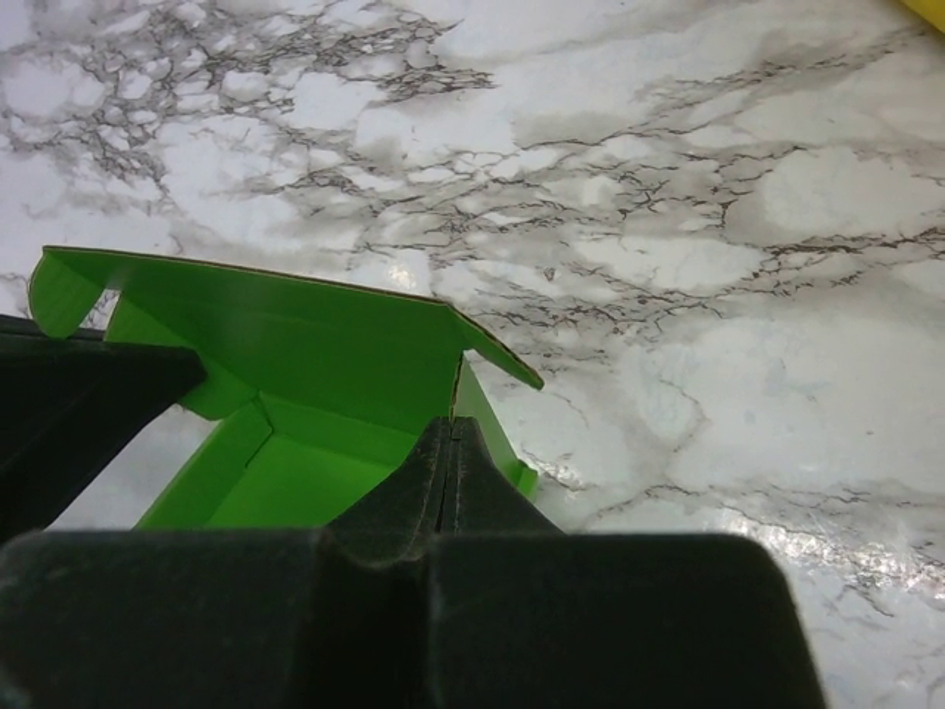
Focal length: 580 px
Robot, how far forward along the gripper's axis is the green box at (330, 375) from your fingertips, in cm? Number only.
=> 4.2
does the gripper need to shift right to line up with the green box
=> No
